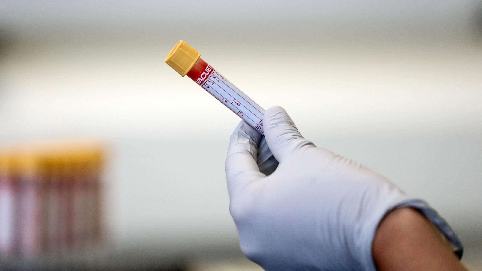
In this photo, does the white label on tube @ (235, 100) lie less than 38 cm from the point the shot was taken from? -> yes
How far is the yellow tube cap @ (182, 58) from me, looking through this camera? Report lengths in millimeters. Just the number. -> 211
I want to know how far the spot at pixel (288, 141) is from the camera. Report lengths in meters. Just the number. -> 0.215
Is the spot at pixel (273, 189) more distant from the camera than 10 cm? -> yes
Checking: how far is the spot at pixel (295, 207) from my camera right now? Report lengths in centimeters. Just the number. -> 17.5
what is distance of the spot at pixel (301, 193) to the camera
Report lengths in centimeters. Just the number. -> 17.7
